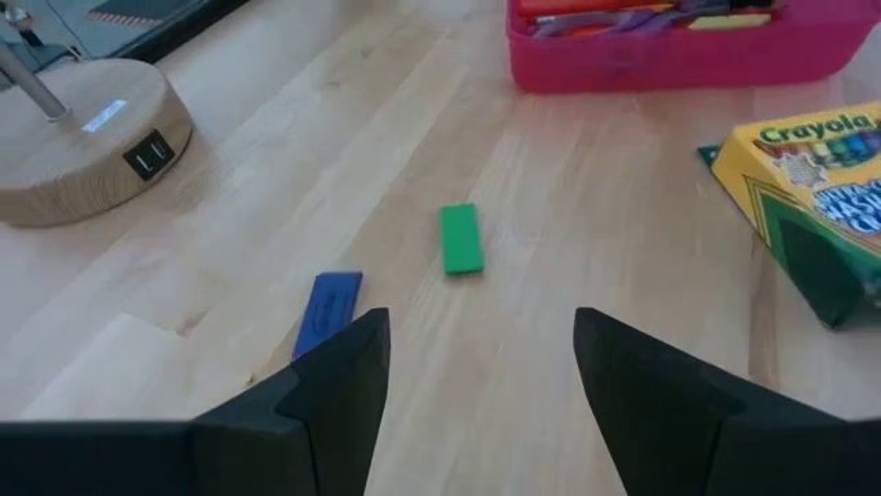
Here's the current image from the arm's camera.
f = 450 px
As the crow flies, the green eraser seen at 460,233 to the pink case seen at 793,50 is 22.9 centimeters.
Measured across, the green eraser seen at 460,233 comes to 1.8 centimeters.
From the camera's viewpoint, the farther of the green eraser seen at 460,233 and the pink case is the pink case.
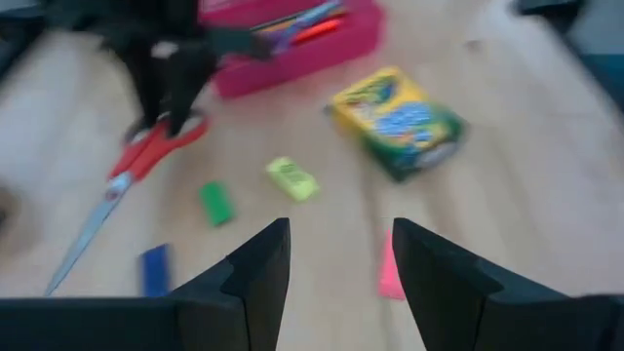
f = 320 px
As the crow flies, the green eraser seen at 213,193 to the pink case seen at 246,76 is 13.9 centimeters.
From the camera's viewpoint, the farther of the red-handled metal scissors and the pink case seen at 246,76 is the pink case.
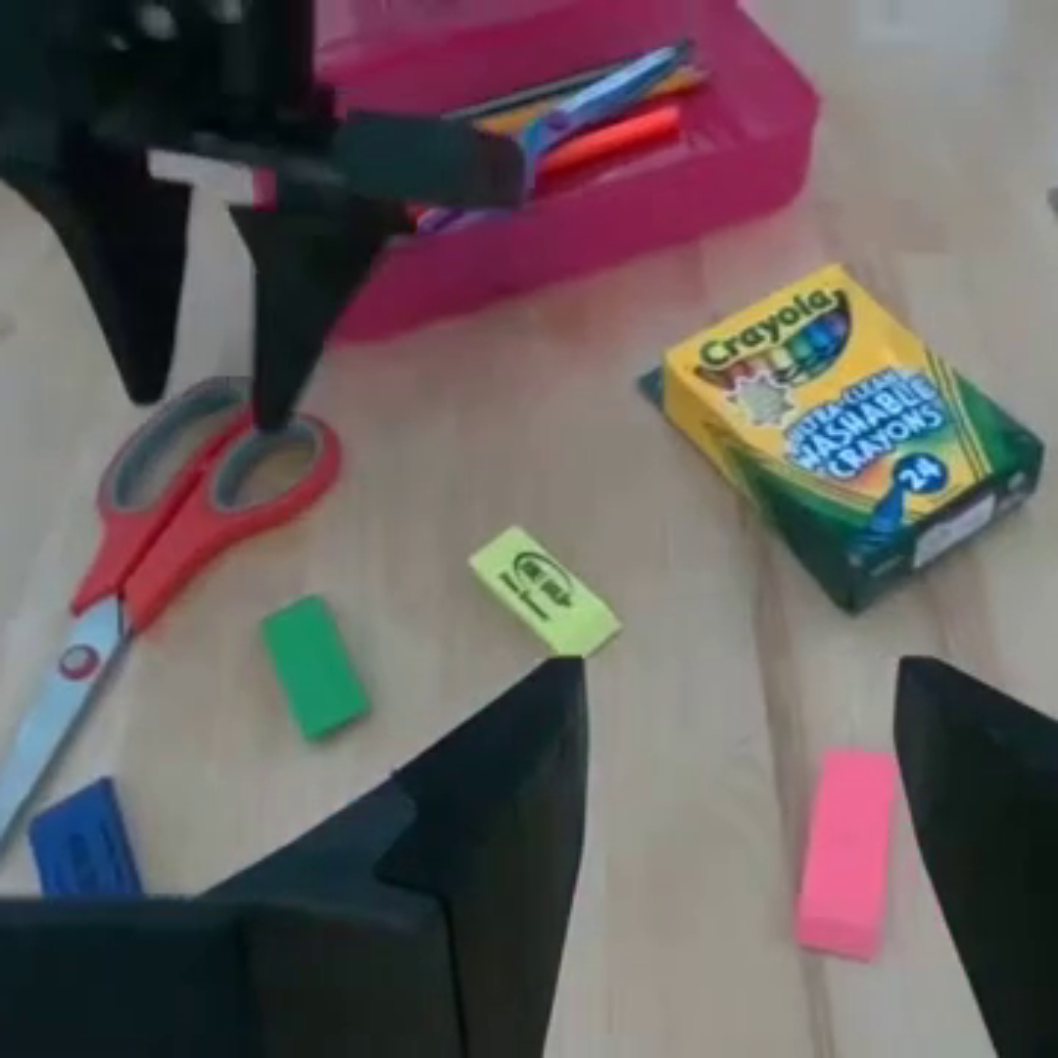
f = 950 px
As the crow flies, the pink case seen at 421,57 to the pink eraser seen at 850,821 is 36.5 centimeters.
From the camera's viewpoint, the farther of the red-handled metal scissors and the pink eraser is the red-handled metal scissors.
